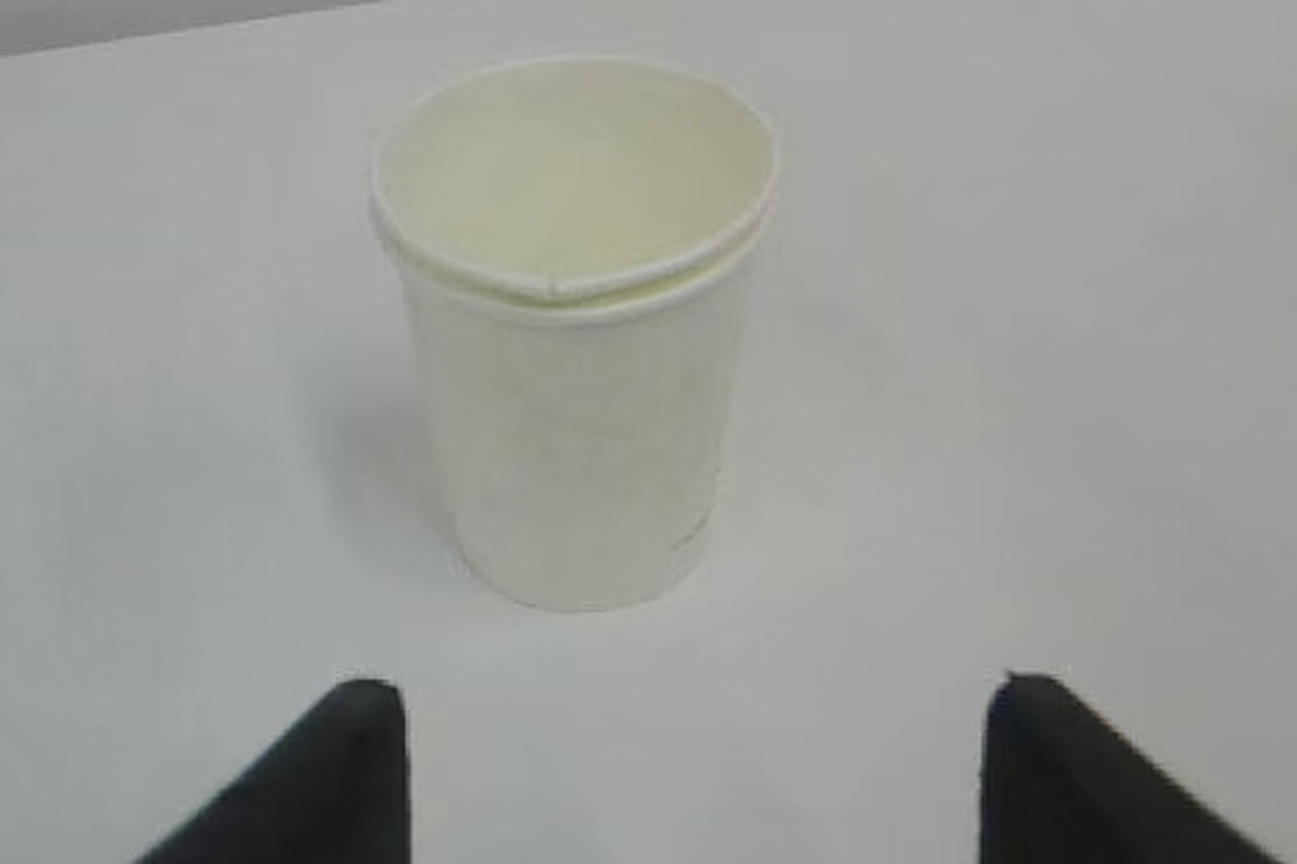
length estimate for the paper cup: 101 mm
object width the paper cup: 59 mm
